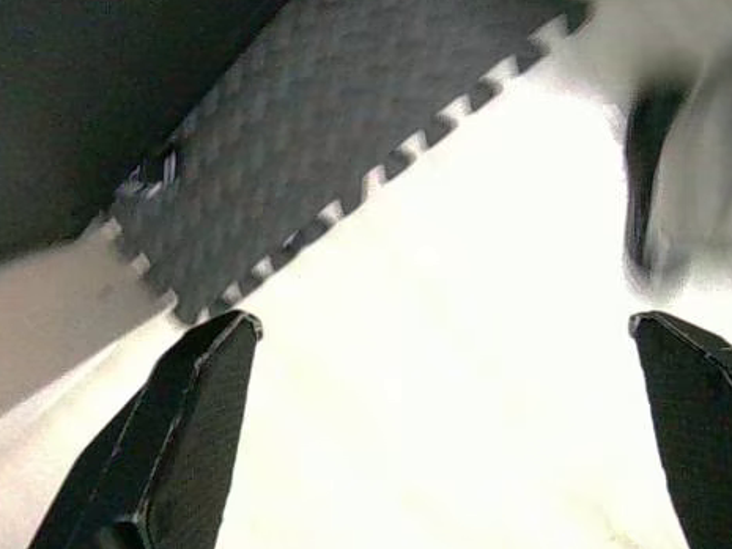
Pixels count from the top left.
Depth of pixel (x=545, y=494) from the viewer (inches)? Along the camera's viewing axis, pixel (x=545, y=494) is 27.0 inches out.
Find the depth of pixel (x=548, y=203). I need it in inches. Seen from the camera, pixel (x=548, y=203) lies at a depth of 23.2 inches.
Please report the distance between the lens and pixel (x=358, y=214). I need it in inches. The estimated depth of pixel (x=358, y=214) from the camera is 25.9 inches.
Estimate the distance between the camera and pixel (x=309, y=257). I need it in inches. In this image, the depth of pixel (x=309, y=257) is roughly 26.9 inches.
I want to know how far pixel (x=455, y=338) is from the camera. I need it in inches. The photo places pixel (x=455, y=338) at a depth of 26.2 inches.
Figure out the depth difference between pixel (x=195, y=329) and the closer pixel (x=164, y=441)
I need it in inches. How much farther pixel (x=195, y=329) is than pixel (x=164, y=441) from the camera: 1.0 inches.
